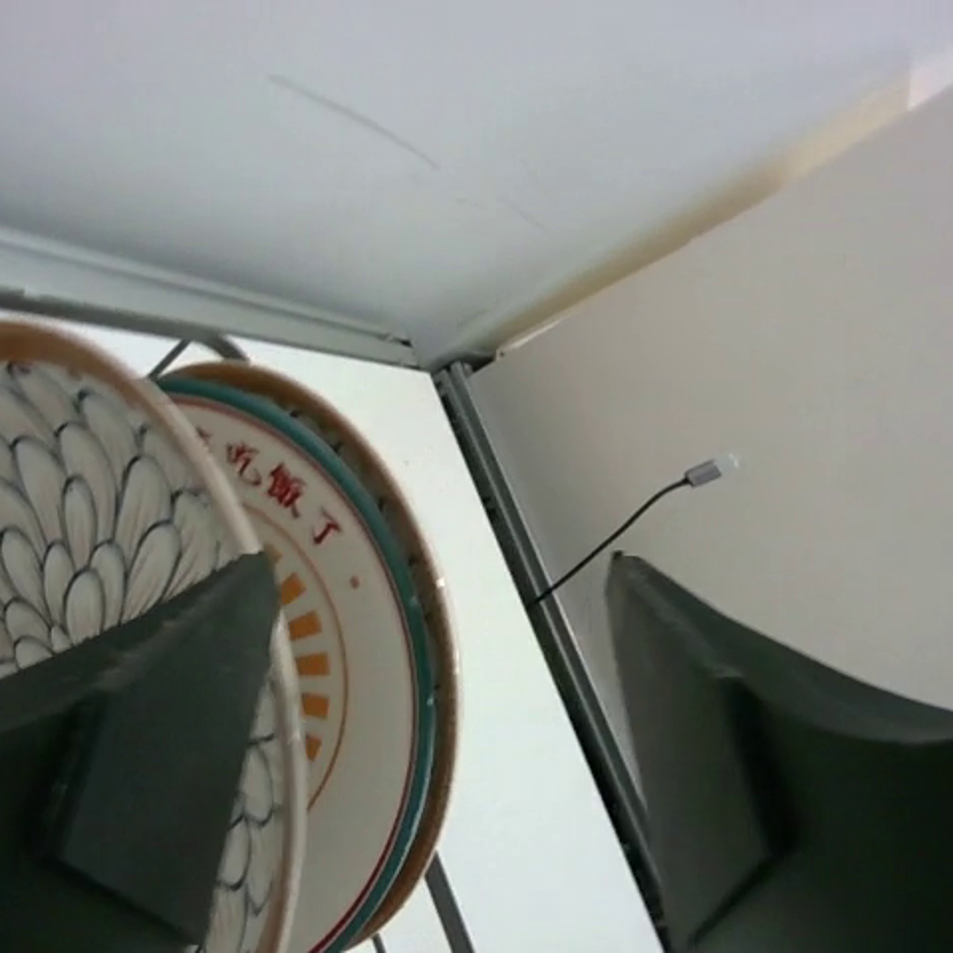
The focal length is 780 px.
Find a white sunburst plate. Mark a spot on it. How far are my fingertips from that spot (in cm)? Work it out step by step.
Where the fingertips would meet: at (437, 574), depth ≈ 14.9 cm
White sunburst plate: at (326, 616), depth ≈ 23.8 cm
Forward = object depth - fingertip depth = 23.8 - 14.9 = 8.9 cm
Right of the fingertips ≈ -3.8 cm
Down from the fingertips ≈ 2.4 cm
Distance = sqrt(forward^2 + right^2 + down^2) = sqrt(8.9^2 + (-3.8)^2 + 2.4^2) = 10.0 cm
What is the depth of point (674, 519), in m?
0.889
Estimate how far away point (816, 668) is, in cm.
9.0
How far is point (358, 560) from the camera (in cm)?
23.2
